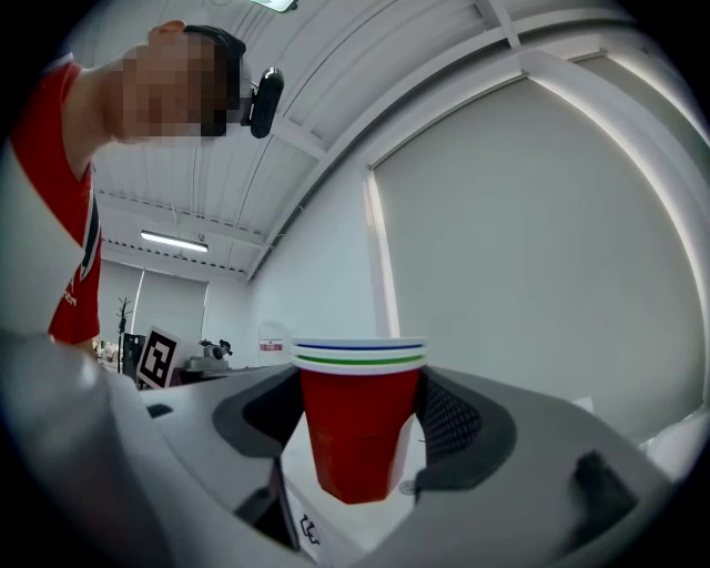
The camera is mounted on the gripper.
> How far is the surface at [230, 334] from where the picture was taken? A rough figure will do.
It's about 10ft away.
> How far does the surface at [338, 306] lie from the point of view of this shot? A rough figure will do.
3ft or so.
> Check which of the surface at [356, 315] and the cup at [358, 427] is farther from the camera.
I'd go with the surface at [356, 315].
> Distance, the surface at [230, 334] to the cup at [358, 427]? A rough figure will do.
Straight line: 14ft.
> From where this photo was taken, how far away is the surface at [214, 223]? A rough figure will do.
I'd say 7ft.
> Where along the depth axis is the surface at [227, 332], counting from the camera? A rough figure will do.
Its depth is about 10ft.
> Where along the depth axis is the surface at [257, 204], counting from the camera? A rough figure will do.
The depth is 6ft.
> Estimate the distance that separates the surface at [214, 223] and the surface at [338, 306]. A rough figure will do.
About 8ft apart.
